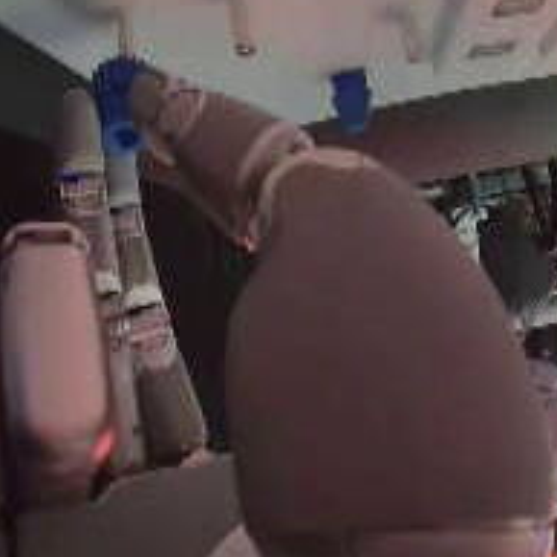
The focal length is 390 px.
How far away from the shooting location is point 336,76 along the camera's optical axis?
19.5 centimetres

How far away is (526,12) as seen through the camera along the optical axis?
138 mm

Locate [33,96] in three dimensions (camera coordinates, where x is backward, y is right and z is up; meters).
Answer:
(-0.152, -0.116, 0.069)

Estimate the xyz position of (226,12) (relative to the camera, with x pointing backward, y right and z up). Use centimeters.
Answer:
(-13.0, -1.7, 7.9)

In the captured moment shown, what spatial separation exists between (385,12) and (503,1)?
1.98 inches

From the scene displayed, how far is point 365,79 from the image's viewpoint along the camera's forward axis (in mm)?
193

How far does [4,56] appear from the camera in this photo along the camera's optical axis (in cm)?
11.6

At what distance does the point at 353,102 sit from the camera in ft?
0.629

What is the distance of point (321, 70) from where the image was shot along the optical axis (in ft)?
0.622

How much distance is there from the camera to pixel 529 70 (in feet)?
0.687

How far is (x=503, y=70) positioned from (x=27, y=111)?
0.888ft

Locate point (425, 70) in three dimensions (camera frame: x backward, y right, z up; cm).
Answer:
(-20.4, 8.7, 9.3)

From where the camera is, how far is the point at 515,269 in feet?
4.240

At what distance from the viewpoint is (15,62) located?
0.400 ft
